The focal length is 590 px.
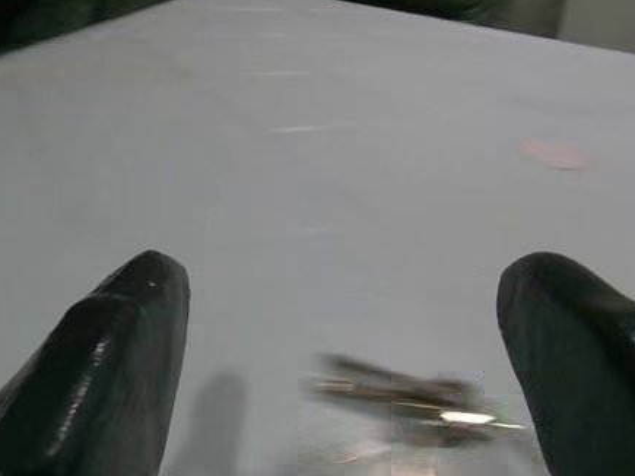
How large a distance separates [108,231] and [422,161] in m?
0.169

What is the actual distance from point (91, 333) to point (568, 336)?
0.061m

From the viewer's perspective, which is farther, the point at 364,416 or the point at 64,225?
the point at 64,225

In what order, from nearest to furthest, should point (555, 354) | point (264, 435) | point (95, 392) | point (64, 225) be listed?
1. point (95, 392)
2. point (555, 354)
3. point (264, 435)
4. point (64, 225)

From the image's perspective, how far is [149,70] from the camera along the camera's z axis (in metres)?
0.402

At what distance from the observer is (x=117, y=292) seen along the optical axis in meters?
0.080

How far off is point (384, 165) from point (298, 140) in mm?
50

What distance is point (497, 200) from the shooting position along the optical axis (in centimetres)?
28.5

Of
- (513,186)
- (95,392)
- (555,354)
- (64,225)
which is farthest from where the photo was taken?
(513,186)

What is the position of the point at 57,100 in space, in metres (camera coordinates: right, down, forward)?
(-0.146, -0.077, 0.331)

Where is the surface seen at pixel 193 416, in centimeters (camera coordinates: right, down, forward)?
(-3.2, 4.7, 15.4)

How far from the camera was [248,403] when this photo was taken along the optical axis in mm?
159

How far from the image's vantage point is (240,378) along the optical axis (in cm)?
16.6

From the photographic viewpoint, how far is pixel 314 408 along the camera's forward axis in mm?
161

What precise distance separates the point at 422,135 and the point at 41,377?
31.1cm

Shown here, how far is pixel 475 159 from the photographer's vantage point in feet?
1.076

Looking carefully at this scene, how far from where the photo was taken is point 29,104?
0.322 m

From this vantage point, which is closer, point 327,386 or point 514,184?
point 327,386

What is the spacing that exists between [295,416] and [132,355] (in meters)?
0.095

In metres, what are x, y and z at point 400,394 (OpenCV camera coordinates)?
(0.023, 0.044, 0.166)

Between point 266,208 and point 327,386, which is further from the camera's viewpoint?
point 266,208

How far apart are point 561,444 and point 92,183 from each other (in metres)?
0.217

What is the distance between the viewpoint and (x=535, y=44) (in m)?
0.650
